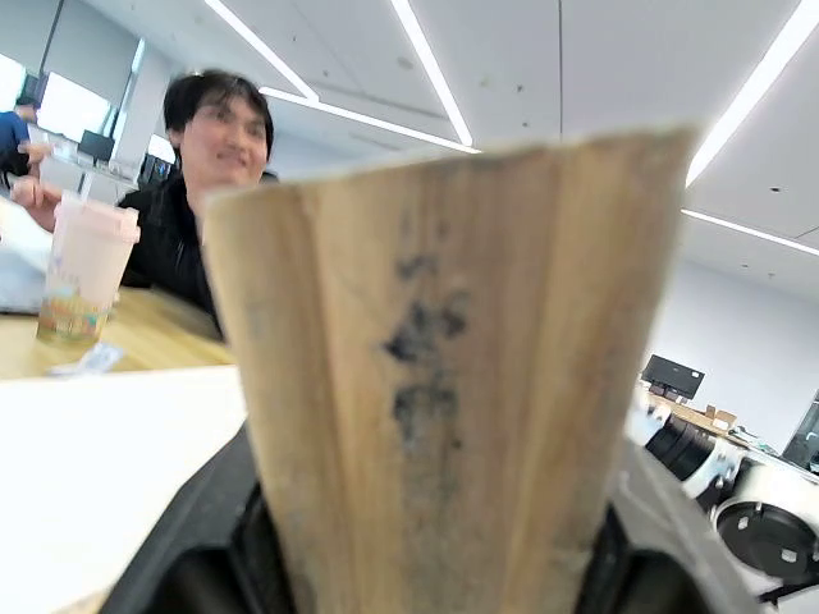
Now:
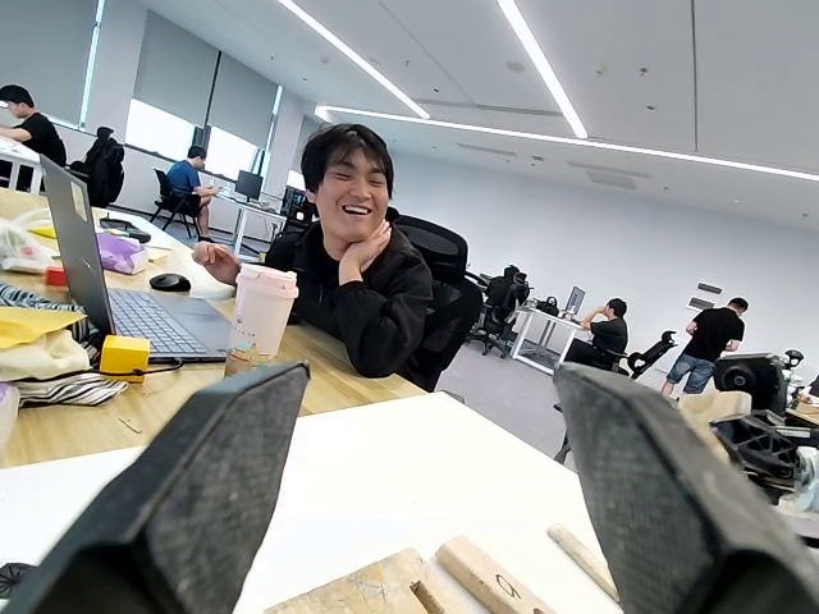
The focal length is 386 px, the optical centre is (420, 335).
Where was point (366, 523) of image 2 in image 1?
hidden
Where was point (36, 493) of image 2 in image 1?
out of view
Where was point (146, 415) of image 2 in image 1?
out of view
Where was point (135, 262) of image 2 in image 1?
out of view
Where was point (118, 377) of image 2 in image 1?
out of view
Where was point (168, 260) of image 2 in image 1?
out of view
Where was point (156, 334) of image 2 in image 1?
out of view
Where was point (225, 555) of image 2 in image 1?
on the gripper
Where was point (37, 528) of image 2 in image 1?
out of view
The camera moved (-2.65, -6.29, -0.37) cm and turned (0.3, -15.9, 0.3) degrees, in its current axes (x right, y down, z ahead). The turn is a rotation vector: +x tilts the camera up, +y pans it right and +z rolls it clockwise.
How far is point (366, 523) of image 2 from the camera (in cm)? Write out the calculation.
Match in image 1: hidden, so can't triangulate
Estimated depth ≈ 40.2 cm
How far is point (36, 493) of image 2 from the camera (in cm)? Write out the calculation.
Match in image 1: out of view, so can't triangulate
Estimated depth ≈ 30.6 cm
